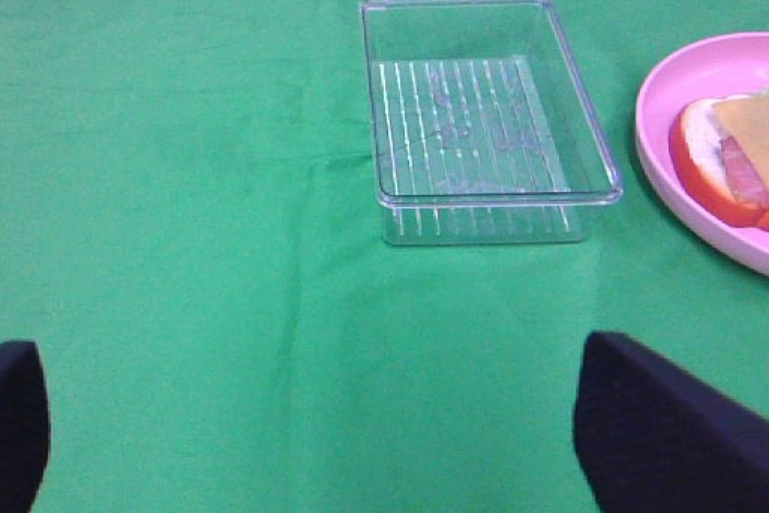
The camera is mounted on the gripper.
Does the end effector need a leftward or rightward shift to align with the tray at pixel (x=475, y=114)? Right.
Tell me whether the jaws would still fall short of the tray at pixel (x=475, y=114) once pushed 0.2 meters along their axis. (yes/no) Yes.
